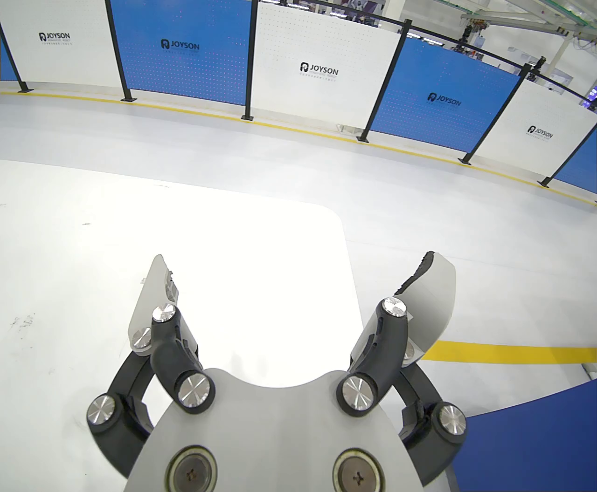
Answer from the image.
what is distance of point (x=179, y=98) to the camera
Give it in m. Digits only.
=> 2.47
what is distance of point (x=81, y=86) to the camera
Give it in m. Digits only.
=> 2.43
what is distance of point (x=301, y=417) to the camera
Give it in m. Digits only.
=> 0.05
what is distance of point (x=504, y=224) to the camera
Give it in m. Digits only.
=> 1.87
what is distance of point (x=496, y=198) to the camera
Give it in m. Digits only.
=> 2.20
